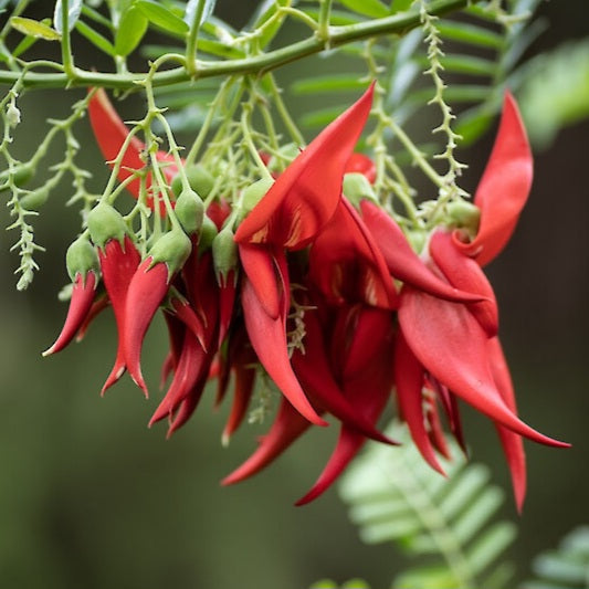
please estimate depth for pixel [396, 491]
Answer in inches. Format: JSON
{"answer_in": 20.5}
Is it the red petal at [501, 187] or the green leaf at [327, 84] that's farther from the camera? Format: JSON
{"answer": "green leaf"}
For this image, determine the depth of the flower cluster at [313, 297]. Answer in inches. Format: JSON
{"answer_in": 14.5}
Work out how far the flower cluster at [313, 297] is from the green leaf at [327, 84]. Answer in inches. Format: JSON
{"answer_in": 4.8}
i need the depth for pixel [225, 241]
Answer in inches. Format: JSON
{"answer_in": 13.6}
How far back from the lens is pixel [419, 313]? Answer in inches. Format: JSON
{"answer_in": 14.2}
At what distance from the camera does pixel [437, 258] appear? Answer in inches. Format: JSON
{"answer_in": 14.6}
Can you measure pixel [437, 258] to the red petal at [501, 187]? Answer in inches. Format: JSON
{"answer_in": 1.0}
